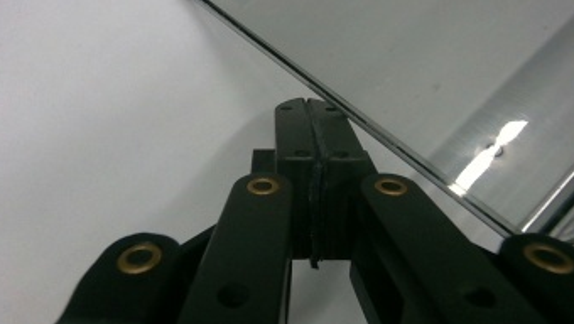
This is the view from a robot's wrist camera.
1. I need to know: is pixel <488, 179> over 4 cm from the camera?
Yes
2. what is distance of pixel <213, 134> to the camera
11.1 cm
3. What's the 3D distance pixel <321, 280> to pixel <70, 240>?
7.1 cm
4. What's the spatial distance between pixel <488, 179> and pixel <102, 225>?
11.3 cm
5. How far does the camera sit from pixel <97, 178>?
10.7 cm
